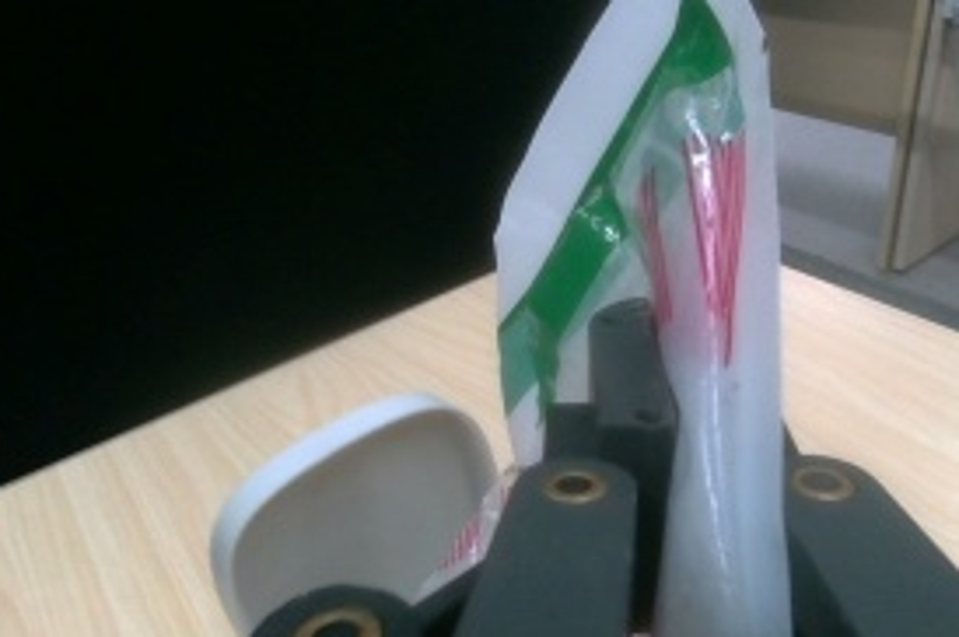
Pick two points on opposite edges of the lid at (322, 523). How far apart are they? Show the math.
Actual size ≈ 7.6 cm
Edge pixels: (211, 561), (493, 467)
Apparent size = √((493 − 211)² + (561 − 467)²) = 297 px
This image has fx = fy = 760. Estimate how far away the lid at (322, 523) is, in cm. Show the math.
Depth = focal length × actual size / apparent size = 760 × 7.6 / 297 = 19.4 cm
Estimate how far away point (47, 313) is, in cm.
59.4
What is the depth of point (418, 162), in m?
0.749
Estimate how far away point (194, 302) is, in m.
0.662
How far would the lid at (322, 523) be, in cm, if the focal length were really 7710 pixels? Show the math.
Depth = focal length × actual size / apparent size = 7710 × 7.6 / 297 = 197.3 cm
